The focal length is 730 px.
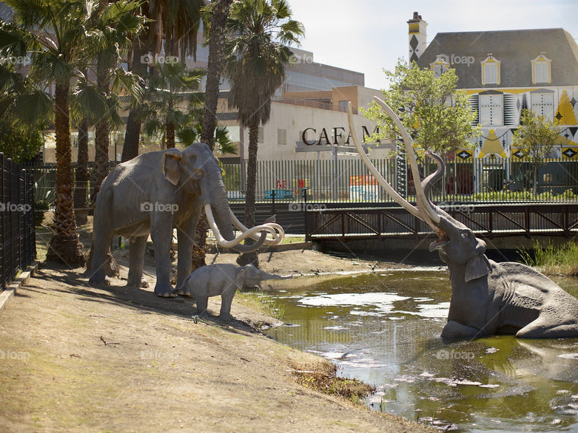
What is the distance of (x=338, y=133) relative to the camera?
52.4 metres

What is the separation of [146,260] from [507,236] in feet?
34.0

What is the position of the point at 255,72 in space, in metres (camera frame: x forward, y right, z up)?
(22.44, -1.03, 4.44)

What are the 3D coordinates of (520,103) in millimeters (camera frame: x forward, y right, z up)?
(47204, 15063, 7337)

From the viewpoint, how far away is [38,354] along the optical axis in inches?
229

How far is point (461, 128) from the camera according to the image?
117 feet

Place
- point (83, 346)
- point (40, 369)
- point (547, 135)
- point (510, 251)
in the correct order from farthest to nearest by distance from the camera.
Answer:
point (547, 135) > point (510, 251) > point (83, 346) > point (40, 369)

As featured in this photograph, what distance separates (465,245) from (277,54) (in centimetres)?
1481

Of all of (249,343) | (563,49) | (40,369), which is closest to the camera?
(40,369)

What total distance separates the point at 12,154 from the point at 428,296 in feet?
58.9

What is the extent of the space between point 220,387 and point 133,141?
61.0 ft

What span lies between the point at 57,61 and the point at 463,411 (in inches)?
417

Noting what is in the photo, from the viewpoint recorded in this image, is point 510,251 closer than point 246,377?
No

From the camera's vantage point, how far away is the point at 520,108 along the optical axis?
47108 mm

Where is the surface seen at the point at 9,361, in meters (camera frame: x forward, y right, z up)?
(5.47, -2.10, -1.10)

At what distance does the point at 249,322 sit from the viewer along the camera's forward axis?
10.3 meters

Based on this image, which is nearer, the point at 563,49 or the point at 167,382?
the point at 167,382

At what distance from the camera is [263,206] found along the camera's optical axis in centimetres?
2889

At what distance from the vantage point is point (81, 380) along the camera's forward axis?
5.31 metres

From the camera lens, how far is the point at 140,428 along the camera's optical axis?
4.43m

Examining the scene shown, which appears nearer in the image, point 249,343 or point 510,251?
point 249,343

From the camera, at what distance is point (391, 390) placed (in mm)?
6905

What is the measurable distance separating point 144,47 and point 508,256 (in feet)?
43.5
